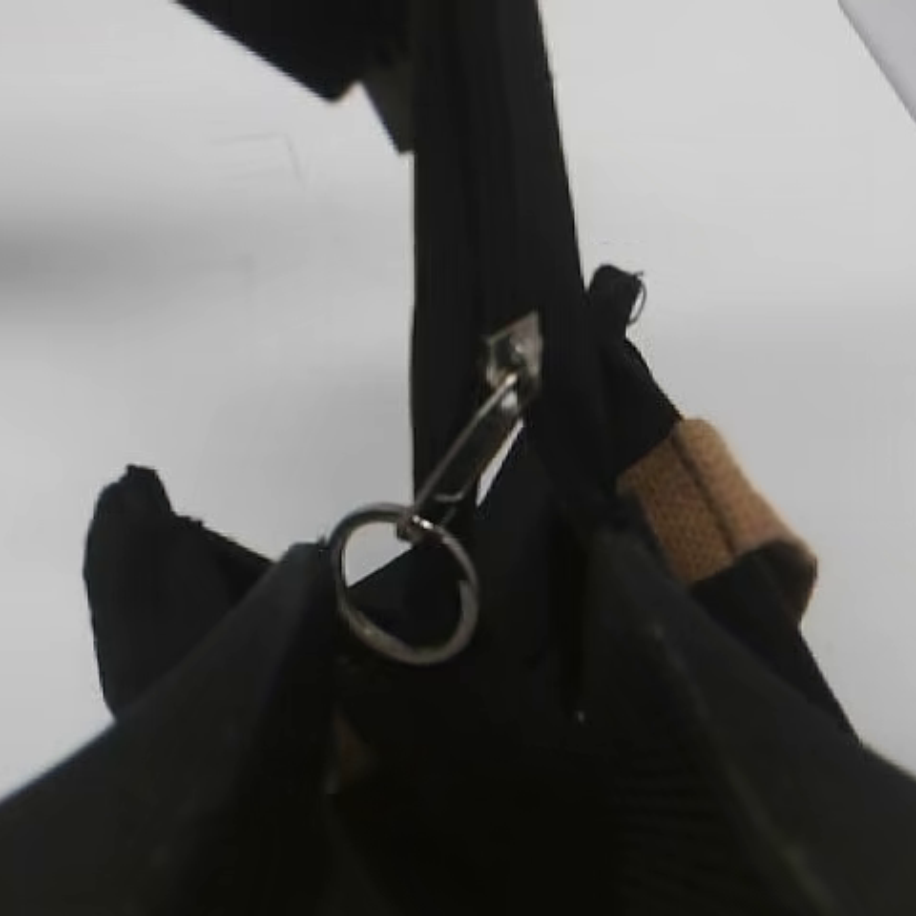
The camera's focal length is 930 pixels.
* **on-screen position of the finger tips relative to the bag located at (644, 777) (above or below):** above
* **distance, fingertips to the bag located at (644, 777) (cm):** 3.3
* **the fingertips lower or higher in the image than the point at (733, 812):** higher
